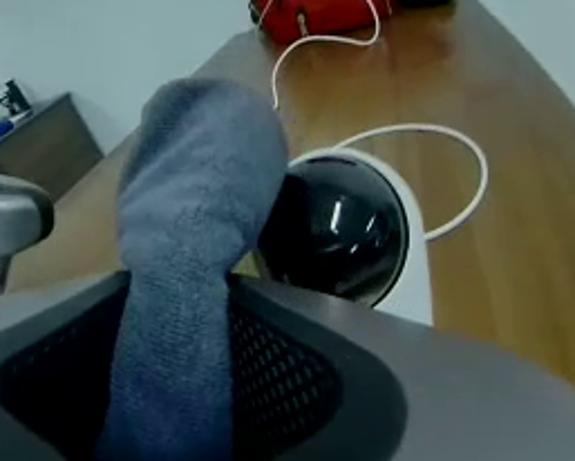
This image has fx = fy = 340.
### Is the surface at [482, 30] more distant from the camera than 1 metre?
No.

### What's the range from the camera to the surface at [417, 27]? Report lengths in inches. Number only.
18.9

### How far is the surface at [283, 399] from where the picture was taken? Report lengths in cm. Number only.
8.8

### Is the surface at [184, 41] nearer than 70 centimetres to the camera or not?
No.

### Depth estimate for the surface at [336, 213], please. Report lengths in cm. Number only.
12.3

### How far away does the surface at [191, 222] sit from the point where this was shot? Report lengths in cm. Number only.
9.0

